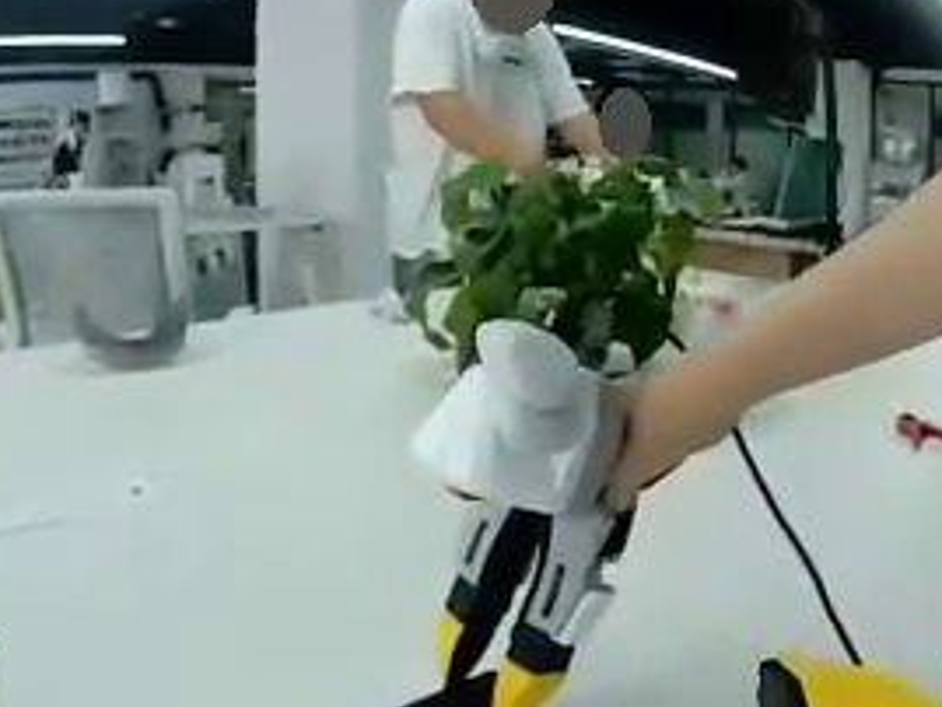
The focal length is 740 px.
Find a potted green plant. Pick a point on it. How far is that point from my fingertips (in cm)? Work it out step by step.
Where the fingertips would meet: pixel (371, 584), depth ≈ 12.4 cm
Potted green plant: pixel (576, 250), depth ≈ 80.2 cm
Forward = object depth − fingertip depth = 80.2 − 12.4 = 67.8 cm
Right of the fingertips ≈ 21.3 cm
Down from the fingertips ≈ -10.6 cm
Total distance = √(forward² + right² + down²) = √(67.8² + 21.3² + (-10.6)²) = 71.9 cm
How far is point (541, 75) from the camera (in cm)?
181.8
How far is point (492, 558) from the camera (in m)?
0.360
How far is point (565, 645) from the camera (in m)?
0.312
